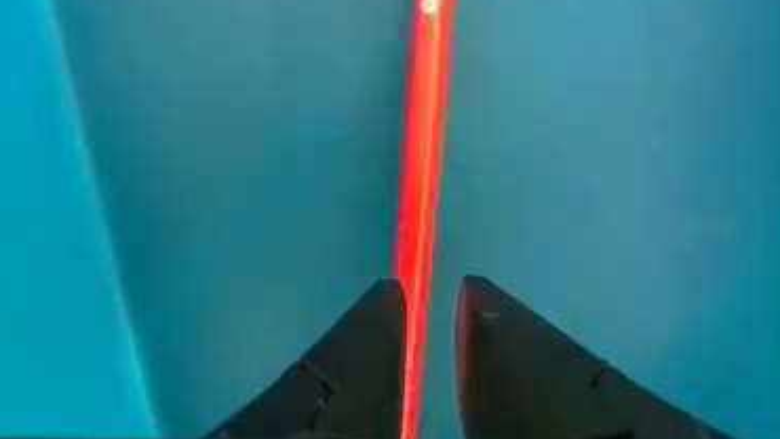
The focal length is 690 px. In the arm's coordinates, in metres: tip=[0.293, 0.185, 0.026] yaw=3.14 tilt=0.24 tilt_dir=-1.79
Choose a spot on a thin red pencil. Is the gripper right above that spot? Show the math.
Thin red pencil: at (426, 58)
Where the gripper would land: (415, 270)
Offset right in the picture ≈ 0.002 m
Offset up in the picture ≈ 0.041 m
Picture right, in the arm's axes = (cos(yaw), sin(yaw)) = (cos(3.14), sin(3.14)) = (-1.000, 0.002)
Picture up, in the arm's axes = (-sin(yaw), cos(yaw)) = (-0.002, -1.000)
Move = offset right · picture right + offset up · picture up = 0.002 · (-1.000, 0.002) + 0.041 · (-0.002, -1.000) = (-0.002, -0.041) m
Goal = tip + move = (0.293, 0.185) + (-0.002, -0.041) = (0.291, 0.144) m
Length of the move = √((-0.002)² + (-0.041)²) = 0.041 m
Lined up (within 0.02 m)? 0.041 ≥ 0.02, so no
